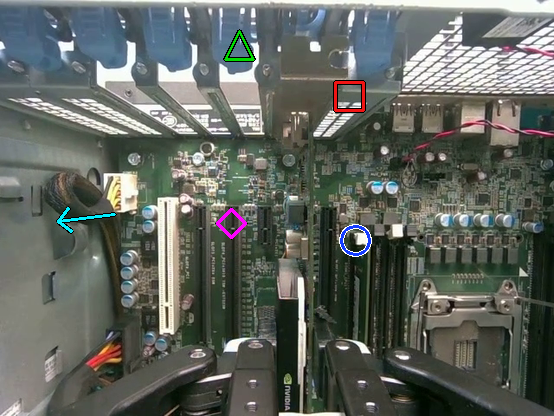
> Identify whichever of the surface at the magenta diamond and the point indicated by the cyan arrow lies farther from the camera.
surface at the magenta diamond
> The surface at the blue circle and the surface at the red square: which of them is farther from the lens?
surface at the blue circle
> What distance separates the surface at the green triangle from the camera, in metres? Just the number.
0.101
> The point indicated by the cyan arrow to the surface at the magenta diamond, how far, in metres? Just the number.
0.095
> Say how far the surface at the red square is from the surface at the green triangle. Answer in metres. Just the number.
0.042
